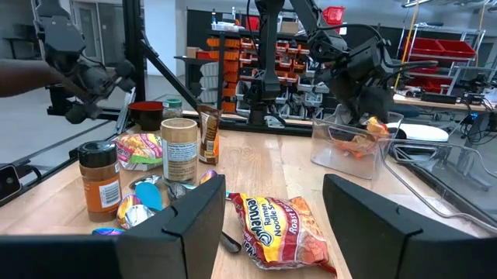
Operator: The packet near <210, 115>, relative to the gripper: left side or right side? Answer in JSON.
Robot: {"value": "left"}
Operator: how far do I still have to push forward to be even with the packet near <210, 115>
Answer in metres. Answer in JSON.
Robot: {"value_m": 0.389}
